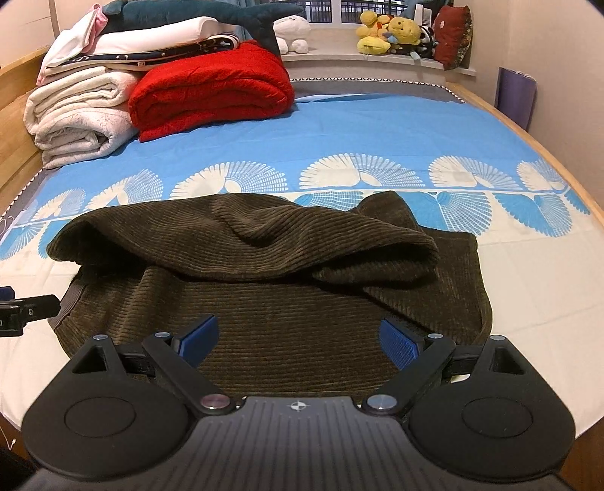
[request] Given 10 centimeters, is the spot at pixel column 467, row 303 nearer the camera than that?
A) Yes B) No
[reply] B
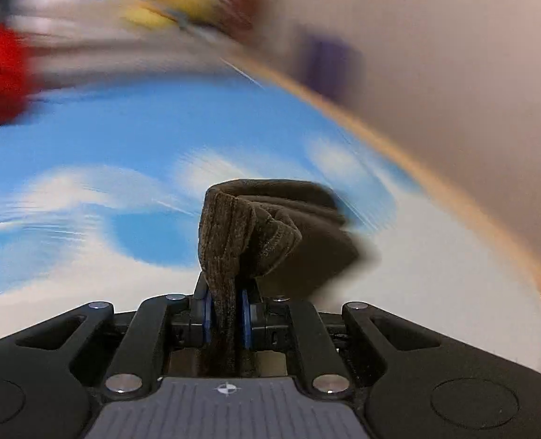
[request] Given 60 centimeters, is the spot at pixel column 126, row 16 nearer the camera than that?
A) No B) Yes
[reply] A
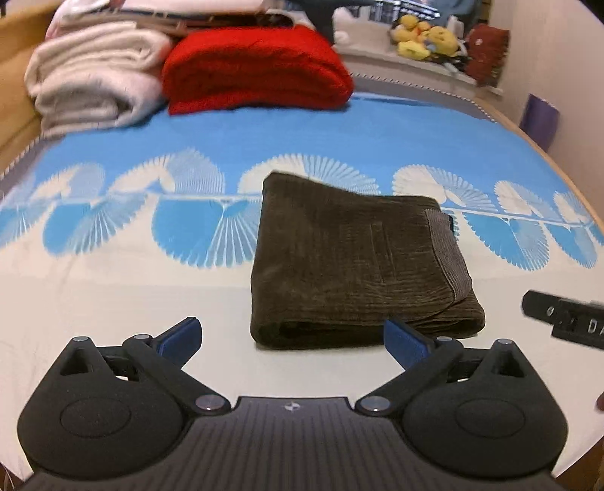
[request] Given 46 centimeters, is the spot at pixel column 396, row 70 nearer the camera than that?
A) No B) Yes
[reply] A
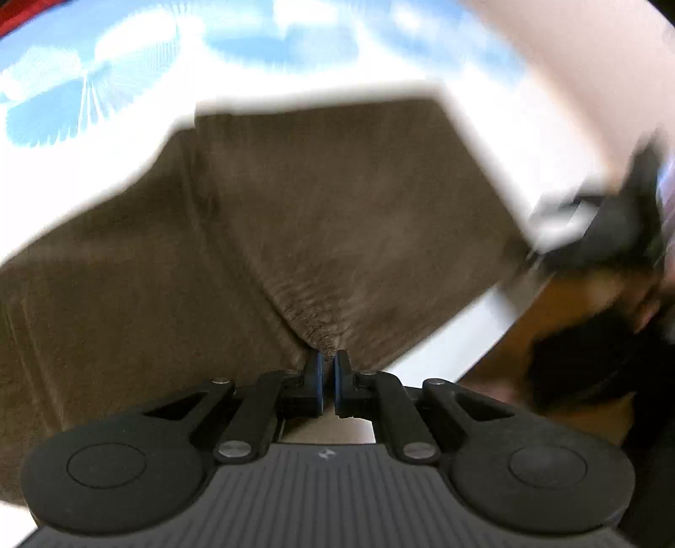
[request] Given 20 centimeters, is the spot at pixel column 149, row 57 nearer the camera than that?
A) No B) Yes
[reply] A
